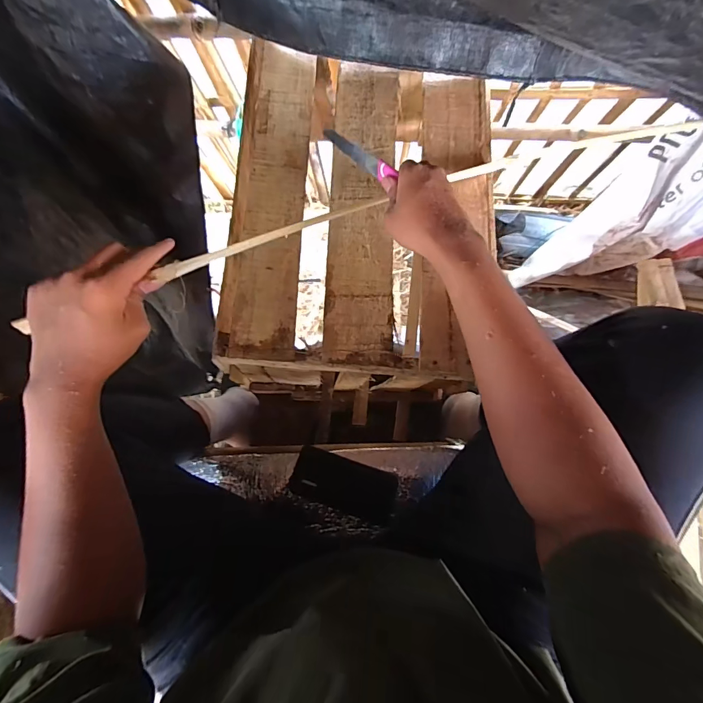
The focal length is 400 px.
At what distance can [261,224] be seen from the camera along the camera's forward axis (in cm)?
51.1

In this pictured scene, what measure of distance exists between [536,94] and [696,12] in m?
0.749

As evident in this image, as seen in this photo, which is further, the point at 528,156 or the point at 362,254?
the point at 528,156

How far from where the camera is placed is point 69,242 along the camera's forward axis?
2.001 ft

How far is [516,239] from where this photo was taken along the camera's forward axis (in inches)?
48.32

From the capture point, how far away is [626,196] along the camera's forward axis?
86.6cm

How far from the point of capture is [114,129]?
0.717 m

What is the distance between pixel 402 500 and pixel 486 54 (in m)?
0.649

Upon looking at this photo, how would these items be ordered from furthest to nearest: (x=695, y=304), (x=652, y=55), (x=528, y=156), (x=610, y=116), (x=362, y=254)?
(x=528, y=156), (x=695, y=304), (x=610, y=116), (x=362, y=254), (x=652, y=55)

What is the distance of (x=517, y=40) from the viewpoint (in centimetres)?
53.7

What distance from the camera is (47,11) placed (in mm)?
571

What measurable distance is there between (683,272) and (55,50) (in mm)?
1599

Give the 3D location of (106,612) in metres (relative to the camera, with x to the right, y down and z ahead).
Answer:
(-0.214, 0.228, 0.344)

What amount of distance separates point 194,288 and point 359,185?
0.584m

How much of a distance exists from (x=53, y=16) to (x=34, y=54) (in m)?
0.083

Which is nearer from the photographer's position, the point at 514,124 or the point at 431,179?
the point at 431,179

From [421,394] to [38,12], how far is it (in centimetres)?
84.6

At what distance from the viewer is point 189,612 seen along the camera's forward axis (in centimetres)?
39.9

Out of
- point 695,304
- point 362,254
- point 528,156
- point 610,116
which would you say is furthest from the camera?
point 528,156

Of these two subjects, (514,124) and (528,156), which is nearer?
(514,124)

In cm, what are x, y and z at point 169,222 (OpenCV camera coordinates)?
(-39.5, -27.8, 85.9)

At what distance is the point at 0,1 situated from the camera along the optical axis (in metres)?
0.563

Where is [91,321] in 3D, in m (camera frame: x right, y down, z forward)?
(-0.215, -0.025, 0.326)
